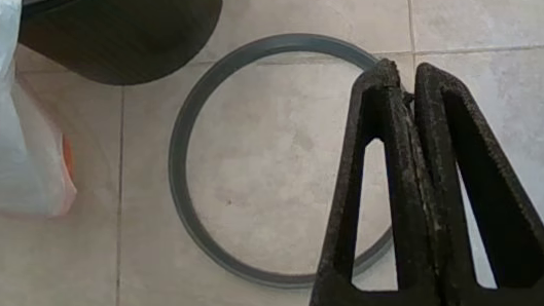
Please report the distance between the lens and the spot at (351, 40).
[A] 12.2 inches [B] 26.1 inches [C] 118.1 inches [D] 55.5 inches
B
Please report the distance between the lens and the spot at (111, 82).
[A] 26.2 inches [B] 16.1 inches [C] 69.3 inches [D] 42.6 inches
A
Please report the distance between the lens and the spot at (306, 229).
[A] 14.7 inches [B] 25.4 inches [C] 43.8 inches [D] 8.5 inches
B
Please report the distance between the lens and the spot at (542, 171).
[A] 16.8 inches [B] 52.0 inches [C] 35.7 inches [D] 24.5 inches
D
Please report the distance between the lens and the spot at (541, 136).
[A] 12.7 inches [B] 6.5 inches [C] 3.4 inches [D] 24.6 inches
D
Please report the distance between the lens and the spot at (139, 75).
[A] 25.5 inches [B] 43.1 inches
A
